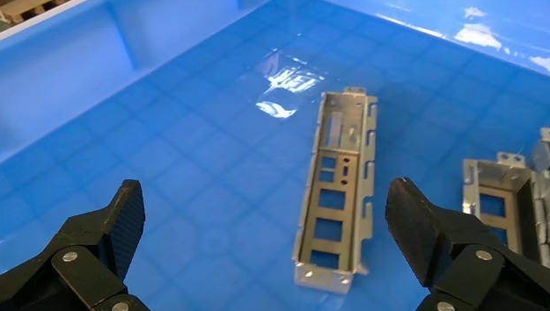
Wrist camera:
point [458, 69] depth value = 0.295 m.
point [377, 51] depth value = 0.315 m.
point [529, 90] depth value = 0.277 m.
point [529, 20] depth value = 0.276 m.
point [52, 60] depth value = 0.244 m.
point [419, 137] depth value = 0.253 m.
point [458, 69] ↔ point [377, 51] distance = 0.060 m.
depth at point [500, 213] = 0.211 m.
